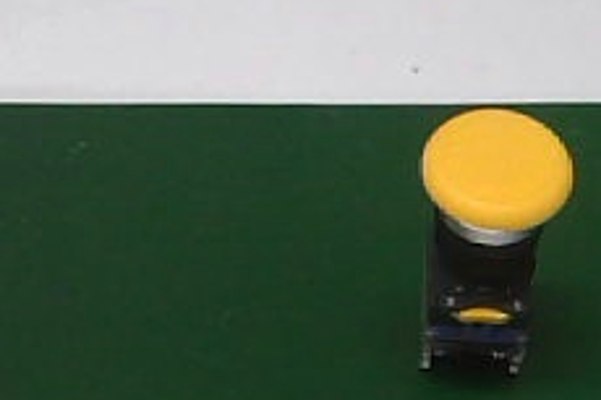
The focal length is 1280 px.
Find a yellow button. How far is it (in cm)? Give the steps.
Position in the image: (497, 168)
Opposite edges: (422, 168), (570, 168)
Apparent span = 570 - 422 = 148 px
Real span ≈ 3.6 cm
Distance = focal length · real span / apparent span = 1280 · 3.6 / 148 = 31.1 cm
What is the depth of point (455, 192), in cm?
30.5
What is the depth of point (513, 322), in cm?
34.5
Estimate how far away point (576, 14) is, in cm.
56.6
